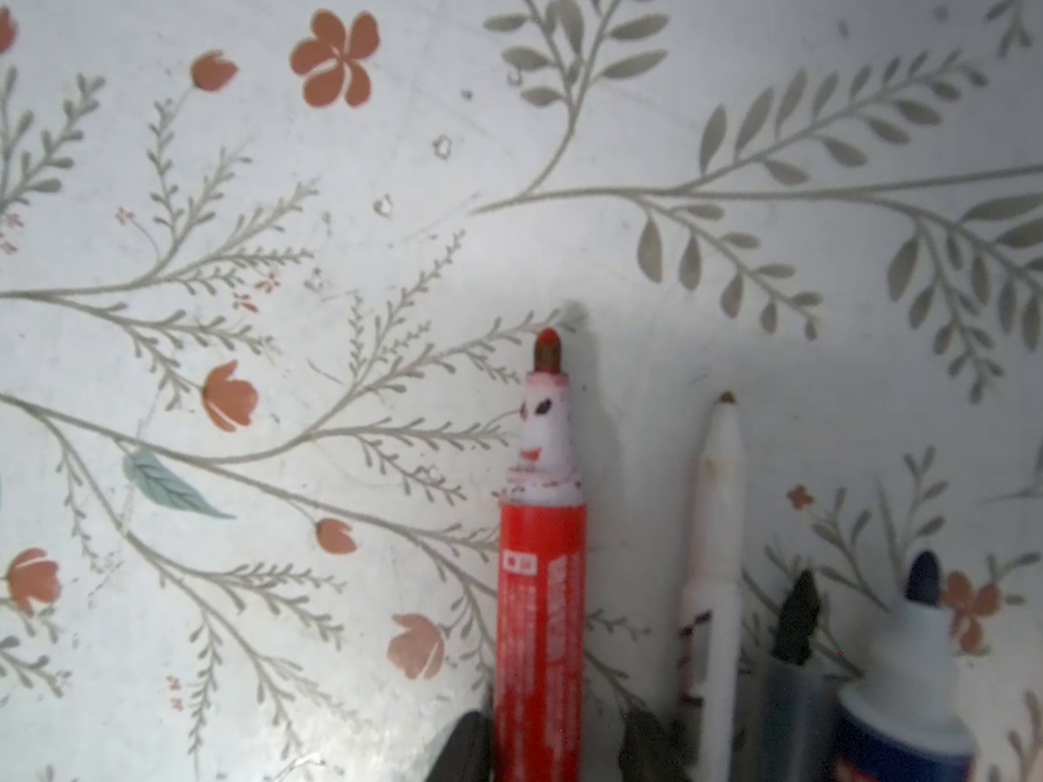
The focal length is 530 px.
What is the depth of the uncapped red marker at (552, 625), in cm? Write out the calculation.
Actual size ≈ 1.4 cm
Edge pixels: (497, 624), (584, 626)
Size in the image = √((584 − 497)² + (626 − 624)²) = 87 px
Distance = focal length × actual size / size in the image = 530 × 1.4 / 87 = 8.5 cm
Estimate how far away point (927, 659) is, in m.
0.079
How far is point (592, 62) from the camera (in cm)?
9.1
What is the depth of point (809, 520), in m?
0.092
